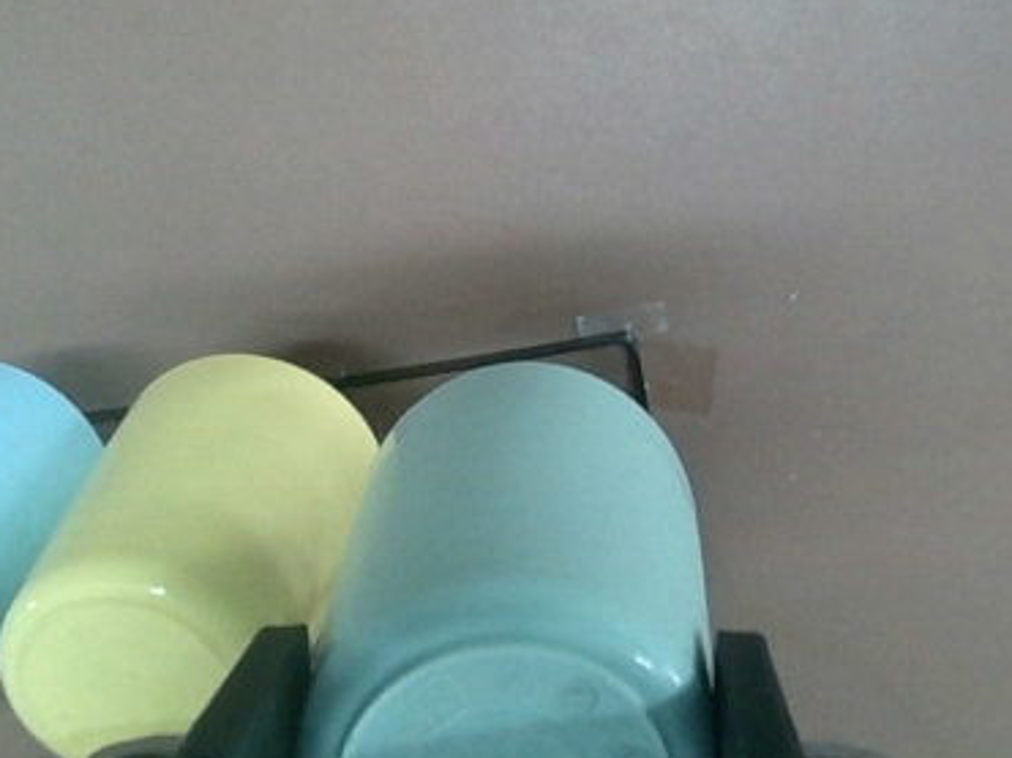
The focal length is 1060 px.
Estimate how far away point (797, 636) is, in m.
0.377
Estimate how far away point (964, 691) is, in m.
0.379
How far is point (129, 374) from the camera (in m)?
0.367
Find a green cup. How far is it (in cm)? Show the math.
Position in the image: (508, 691)
Endpoints: (320, 655), (713, 655)
Apparent size = 713 - 320 = 393 px
Actual size ≈ 5.2 cm
Distance from the camera = focal length × actual size / apparent size = 1060 × 5.2 / 393 = 14.0 cm
